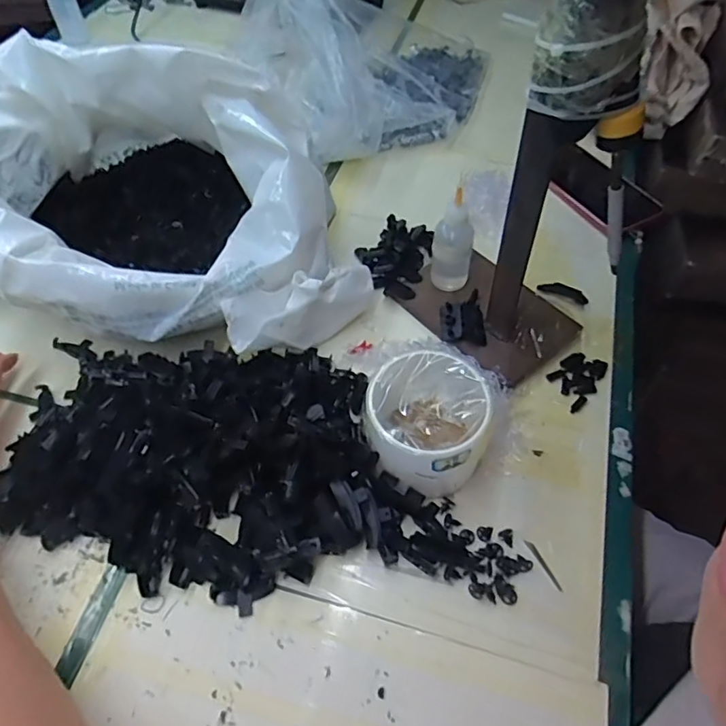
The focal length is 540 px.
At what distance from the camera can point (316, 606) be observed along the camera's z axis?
1.195ft

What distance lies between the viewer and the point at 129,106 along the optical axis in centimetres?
47.4

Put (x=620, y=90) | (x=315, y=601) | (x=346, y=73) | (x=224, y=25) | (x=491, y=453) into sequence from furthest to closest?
(x=224, y=25)
(x=346, y=73)
(x=491, y=453)
(x=315, y=601)
(x=620, y=90)

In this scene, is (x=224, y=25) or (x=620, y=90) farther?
(x=224, y=25)

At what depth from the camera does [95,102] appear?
470 mm

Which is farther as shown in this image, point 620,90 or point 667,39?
point 667,39

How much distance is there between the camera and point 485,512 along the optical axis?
39.7cm

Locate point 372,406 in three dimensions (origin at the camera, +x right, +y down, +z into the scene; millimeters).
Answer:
(7, 30, 371)

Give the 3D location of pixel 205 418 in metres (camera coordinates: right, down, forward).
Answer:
(-0.115, 0.041, 0.396)

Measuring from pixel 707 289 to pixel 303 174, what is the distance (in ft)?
1.580

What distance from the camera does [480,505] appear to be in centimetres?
40.0

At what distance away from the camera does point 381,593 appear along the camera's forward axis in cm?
36.8

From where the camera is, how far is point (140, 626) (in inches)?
14.20

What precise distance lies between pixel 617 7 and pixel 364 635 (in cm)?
38.3

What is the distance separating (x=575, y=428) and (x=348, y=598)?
222 mm

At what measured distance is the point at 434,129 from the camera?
0.664 meters

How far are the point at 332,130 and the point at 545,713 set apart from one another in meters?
0.573

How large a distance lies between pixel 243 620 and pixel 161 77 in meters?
0.427

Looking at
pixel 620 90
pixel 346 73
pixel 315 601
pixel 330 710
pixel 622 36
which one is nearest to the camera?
pixel 622 36

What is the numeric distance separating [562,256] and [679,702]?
398mm

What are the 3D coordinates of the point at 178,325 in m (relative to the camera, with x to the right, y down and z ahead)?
(-0.148, -0.030, 0.435)

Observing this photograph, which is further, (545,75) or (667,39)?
(667,39)

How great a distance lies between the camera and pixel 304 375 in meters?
0.443
